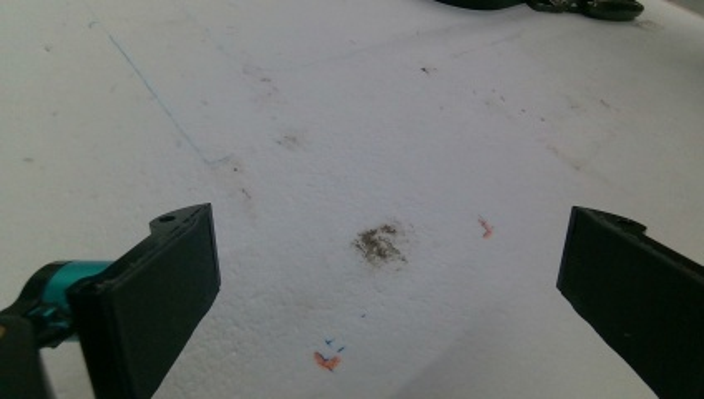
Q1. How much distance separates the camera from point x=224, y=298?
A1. around 13.1 cm

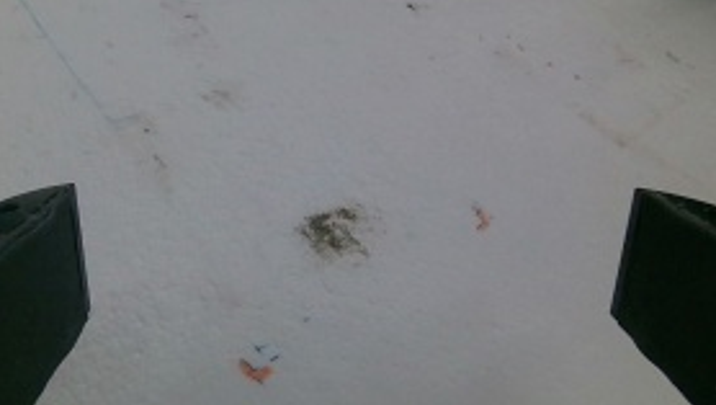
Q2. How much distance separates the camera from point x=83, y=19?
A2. around 22.4 cm

